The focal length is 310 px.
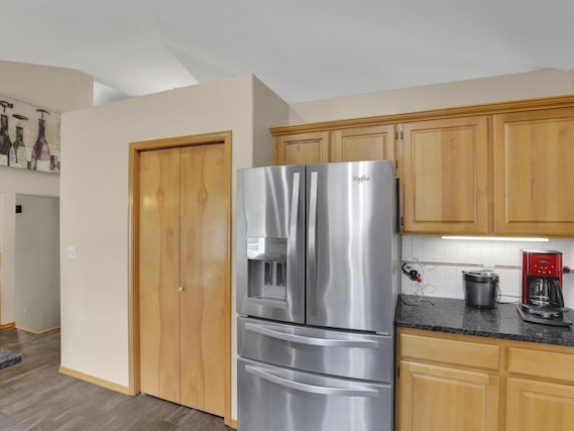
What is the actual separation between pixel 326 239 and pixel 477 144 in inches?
45.2

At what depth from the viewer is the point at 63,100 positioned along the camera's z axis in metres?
5.54

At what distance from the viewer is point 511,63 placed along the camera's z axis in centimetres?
214

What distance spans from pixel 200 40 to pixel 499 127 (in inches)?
105

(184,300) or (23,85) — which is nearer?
(184,300)

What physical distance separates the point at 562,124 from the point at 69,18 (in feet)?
10.7

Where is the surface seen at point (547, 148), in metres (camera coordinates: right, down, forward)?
(1.54, -0.39, 1.78)

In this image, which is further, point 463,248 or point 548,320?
point 463,248

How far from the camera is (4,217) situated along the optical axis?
4.80 meters

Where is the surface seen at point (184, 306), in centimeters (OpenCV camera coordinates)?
(-82, 73, 251)

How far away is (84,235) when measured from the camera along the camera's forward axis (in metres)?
2.94

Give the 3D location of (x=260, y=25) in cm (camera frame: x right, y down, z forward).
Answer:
(-20, -149, 244)

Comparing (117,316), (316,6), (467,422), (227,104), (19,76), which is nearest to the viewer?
(467,422)

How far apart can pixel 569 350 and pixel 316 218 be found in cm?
141

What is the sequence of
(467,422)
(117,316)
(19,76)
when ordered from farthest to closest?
1. (19,76)
2. (117,316)
3. (467,422)

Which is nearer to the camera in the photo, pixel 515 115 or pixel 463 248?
pixel 515 115

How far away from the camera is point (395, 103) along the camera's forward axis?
262 centimetres

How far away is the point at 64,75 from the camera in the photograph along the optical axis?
553cm

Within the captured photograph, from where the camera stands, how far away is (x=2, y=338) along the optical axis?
4152 millimetres

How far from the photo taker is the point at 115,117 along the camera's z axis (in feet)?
9.17

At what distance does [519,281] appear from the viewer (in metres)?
2.13

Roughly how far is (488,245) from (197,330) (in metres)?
2.28

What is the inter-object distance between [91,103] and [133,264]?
4631 millimetres
